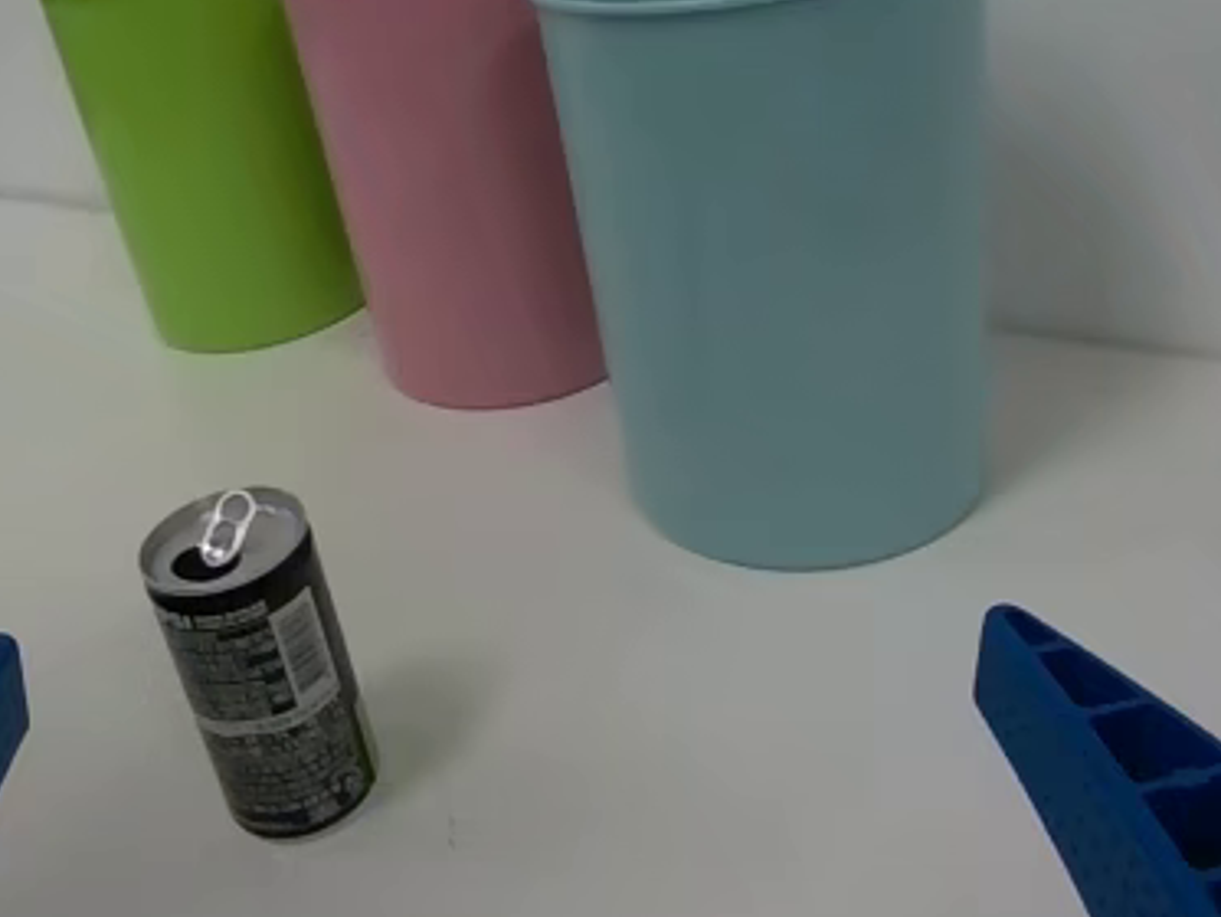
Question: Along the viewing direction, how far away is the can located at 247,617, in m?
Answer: Approximately 0.376 m.

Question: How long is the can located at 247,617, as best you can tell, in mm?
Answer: 113 mm.

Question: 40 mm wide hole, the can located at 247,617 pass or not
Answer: no

